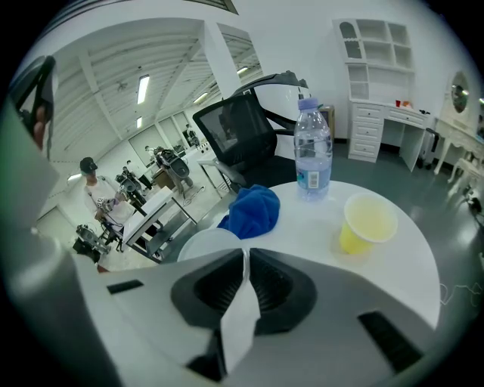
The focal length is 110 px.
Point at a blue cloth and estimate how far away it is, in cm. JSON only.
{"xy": [252, 215], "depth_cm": 21.7}
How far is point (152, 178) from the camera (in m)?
2.405
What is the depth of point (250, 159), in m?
0.805
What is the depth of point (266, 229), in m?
0.207
